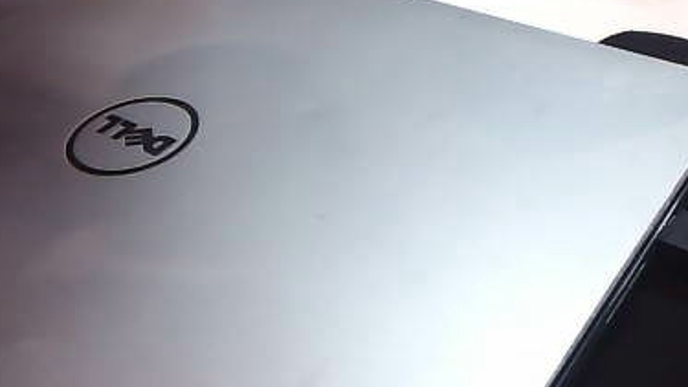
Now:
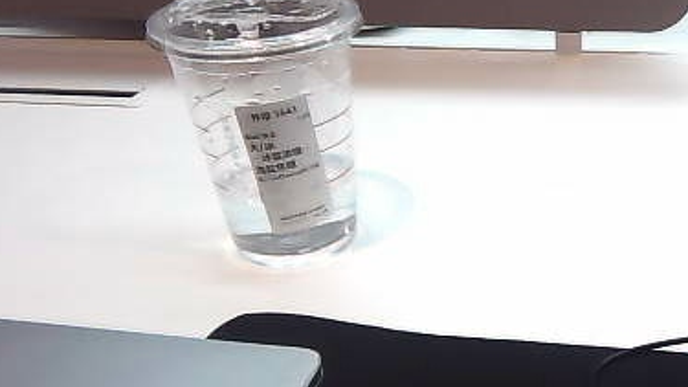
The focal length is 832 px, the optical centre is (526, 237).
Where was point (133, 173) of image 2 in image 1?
out of view
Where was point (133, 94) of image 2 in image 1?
out of view
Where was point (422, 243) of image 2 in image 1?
out of view
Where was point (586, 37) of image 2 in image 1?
out of view
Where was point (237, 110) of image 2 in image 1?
out of view
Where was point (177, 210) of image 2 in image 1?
out of view
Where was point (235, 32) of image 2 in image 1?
out of view
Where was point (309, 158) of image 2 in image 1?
out of view
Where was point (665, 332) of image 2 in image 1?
out of view
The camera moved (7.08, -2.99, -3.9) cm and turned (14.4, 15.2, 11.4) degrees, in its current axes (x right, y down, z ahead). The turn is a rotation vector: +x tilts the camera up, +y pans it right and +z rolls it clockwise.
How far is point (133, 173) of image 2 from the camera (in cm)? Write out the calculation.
Same point in image 1: out of view, so can't triangulate
Depth by eye: about 52.6 cm
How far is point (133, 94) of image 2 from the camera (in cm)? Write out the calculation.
Same point in image 1: out of view, so can't triangulate
Depth by eye: about 64.8 cm
